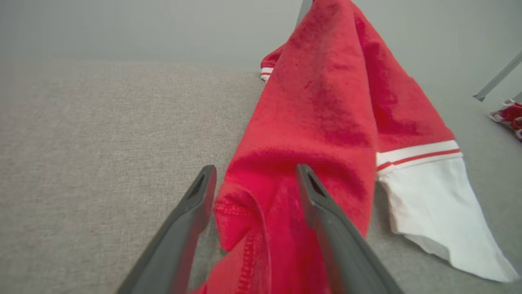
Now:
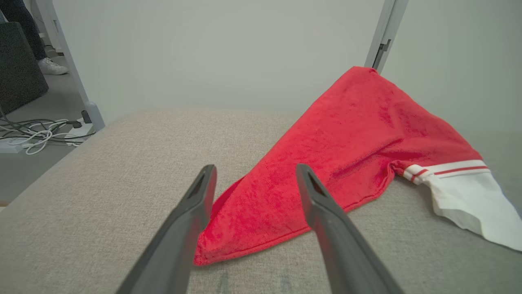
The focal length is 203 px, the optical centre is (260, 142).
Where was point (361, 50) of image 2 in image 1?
out of view
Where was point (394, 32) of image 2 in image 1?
out of view
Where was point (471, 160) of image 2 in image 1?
[443, 142]
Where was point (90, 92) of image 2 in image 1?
out of view
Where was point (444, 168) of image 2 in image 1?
[411, 152]
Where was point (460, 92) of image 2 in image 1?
[402, 38]
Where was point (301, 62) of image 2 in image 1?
out of view
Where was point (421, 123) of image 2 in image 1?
[390, 85]
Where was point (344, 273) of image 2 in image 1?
on the gripper
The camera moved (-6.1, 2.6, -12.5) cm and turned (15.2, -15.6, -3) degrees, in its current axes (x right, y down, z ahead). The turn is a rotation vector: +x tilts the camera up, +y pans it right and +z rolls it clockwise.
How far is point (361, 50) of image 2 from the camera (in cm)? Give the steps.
Match in image 1: out of view, so can't triangulate
Depth ≈ 61.3 cm
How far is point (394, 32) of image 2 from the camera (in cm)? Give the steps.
Match in image 1: out of view, so can't triangulate
Depth ≈ 58.9 cm
